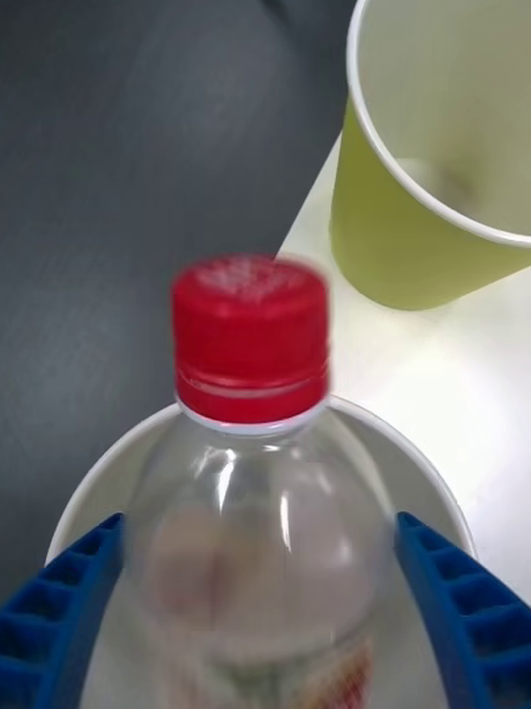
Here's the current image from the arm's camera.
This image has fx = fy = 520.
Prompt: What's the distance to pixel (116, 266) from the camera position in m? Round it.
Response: Roughly 1.2 m.

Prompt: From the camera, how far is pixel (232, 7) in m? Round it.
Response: Roughly 1.4 m.

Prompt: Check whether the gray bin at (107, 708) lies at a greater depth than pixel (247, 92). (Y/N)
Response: N.

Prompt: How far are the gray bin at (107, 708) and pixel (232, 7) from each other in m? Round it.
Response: Roughly 1.5 m.

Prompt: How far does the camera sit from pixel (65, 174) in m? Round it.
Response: Roughly 1.3 m.

